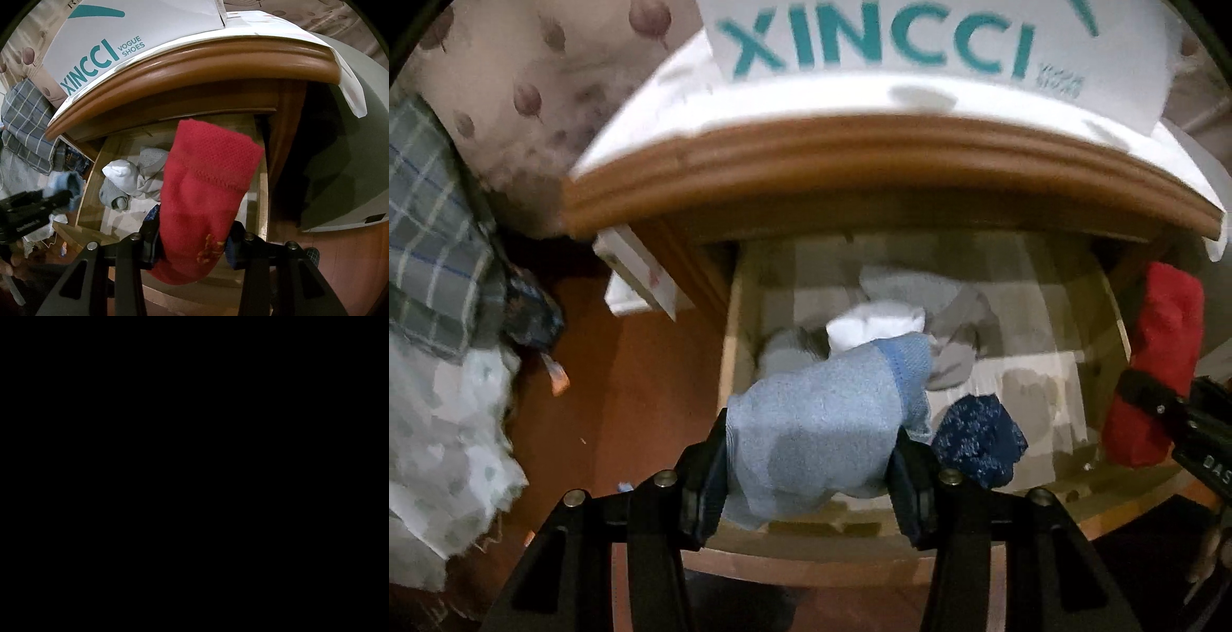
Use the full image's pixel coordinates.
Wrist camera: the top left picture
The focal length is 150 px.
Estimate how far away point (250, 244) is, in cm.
7.3
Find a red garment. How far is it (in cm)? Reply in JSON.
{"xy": [207, 185], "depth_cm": 7.8}
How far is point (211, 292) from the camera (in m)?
0.111
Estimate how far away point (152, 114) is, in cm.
17.2
